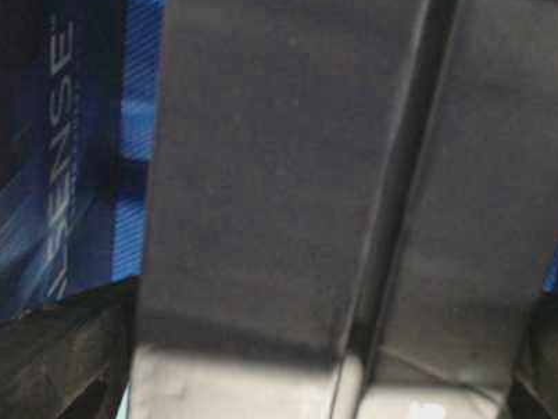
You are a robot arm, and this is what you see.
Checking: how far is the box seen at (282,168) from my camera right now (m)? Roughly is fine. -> 0.11 metres
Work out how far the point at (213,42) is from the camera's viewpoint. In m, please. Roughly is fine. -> 0.11 metres
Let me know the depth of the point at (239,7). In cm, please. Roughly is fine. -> 10 centimetres
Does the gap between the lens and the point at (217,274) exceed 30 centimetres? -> no
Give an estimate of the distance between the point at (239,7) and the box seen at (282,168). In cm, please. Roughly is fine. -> 2 centimetres
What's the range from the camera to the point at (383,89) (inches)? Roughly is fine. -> 4 inches
